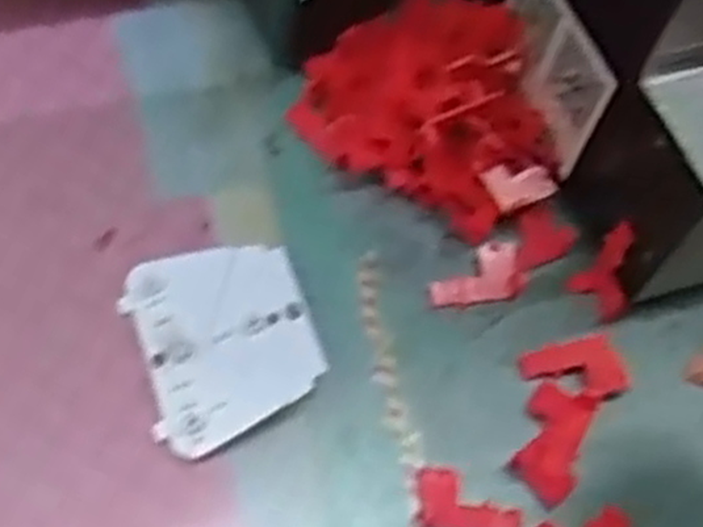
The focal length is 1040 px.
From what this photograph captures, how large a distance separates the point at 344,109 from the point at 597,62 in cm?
10.6

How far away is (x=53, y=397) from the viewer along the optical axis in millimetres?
393

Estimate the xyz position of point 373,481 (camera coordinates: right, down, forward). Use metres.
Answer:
(0.008, 0.082, 0.390)

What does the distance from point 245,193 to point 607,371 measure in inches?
6.45

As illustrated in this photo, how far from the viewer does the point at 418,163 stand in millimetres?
449

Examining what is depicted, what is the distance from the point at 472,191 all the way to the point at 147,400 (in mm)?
160

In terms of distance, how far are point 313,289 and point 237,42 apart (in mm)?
129

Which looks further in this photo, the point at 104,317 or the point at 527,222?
the point at 527,222

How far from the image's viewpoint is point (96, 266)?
1.391ft

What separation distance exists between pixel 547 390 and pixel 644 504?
0.05 metres

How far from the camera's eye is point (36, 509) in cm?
36.4

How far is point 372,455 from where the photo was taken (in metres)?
0.40

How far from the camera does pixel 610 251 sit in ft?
1.42

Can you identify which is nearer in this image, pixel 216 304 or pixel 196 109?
pixel 216 304

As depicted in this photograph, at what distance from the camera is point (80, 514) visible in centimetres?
36.6

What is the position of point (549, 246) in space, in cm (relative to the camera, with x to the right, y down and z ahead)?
(8.2, -0.7, 45.2)

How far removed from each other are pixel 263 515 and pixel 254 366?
5.6cm

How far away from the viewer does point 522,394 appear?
1.369 feet

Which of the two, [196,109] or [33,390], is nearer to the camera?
[33,390]

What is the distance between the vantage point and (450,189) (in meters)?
0.44

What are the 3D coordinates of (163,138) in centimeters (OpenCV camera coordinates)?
(-8.3, -5.5, 45.7)
